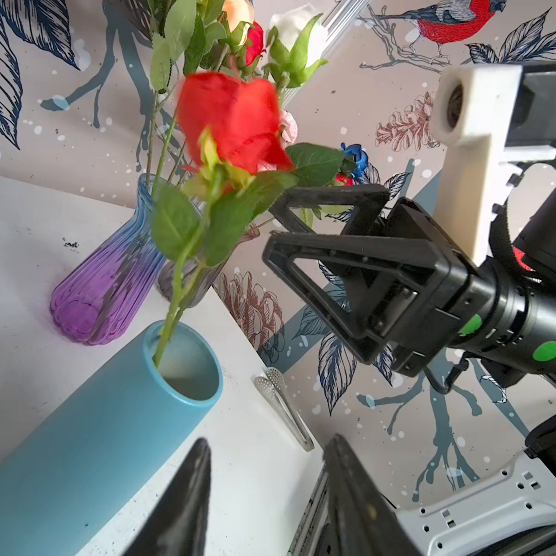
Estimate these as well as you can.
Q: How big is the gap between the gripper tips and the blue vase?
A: It measures 6.5 in.
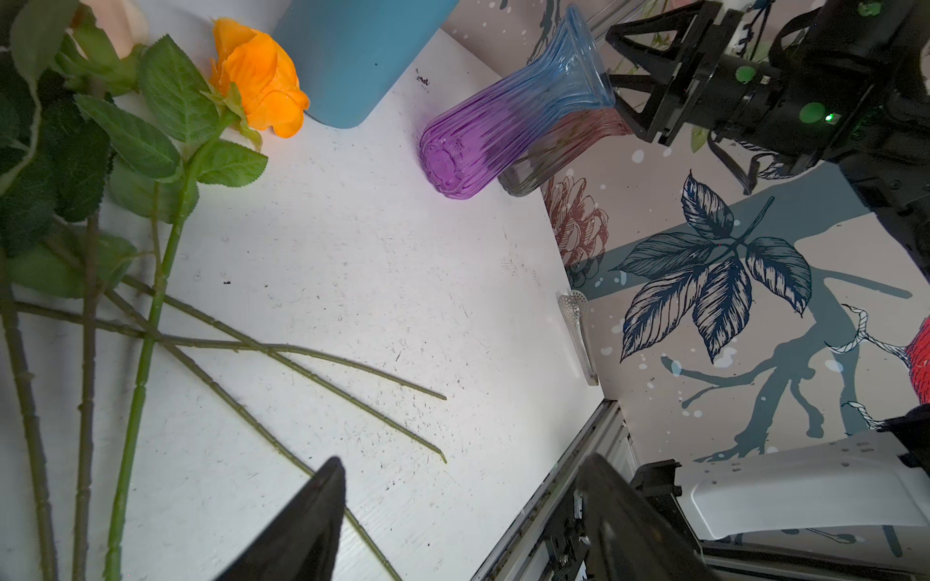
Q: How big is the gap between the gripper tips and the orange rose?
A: It measures 10.9 in.
